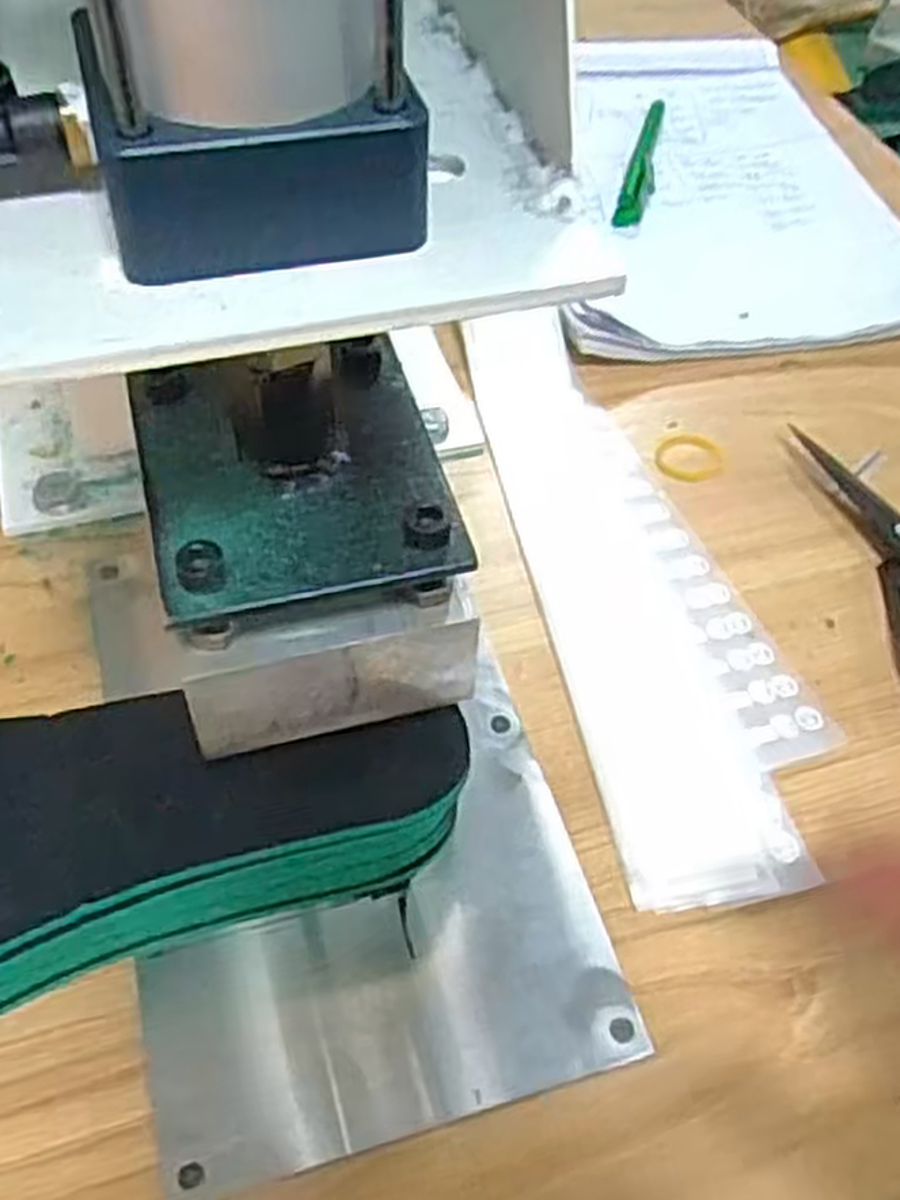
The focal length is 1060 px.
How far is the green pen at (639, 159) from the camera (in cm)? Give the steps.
Edge pixels: (662, 100), (625, 229)
Actual span across the view ~ 7.9 cm
Span in pixels = sqrt((662 - 625)**2 + (229 - 100)**2) = 134 px
Distance = focal length * actual span / span in pixels = 1060 * 7.9 / 134 = 62.5 cm
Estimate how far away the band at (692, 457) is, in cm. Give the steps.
Edge pixels: (653, 457), (721, 457)
Actual span across the view ~ 3.1 cm
Span in pixels = 721 - 653 = 68 px
Distance = focal length * actual span / span in pixels = 1060 * 3.1 / 68 = 48.3 cm
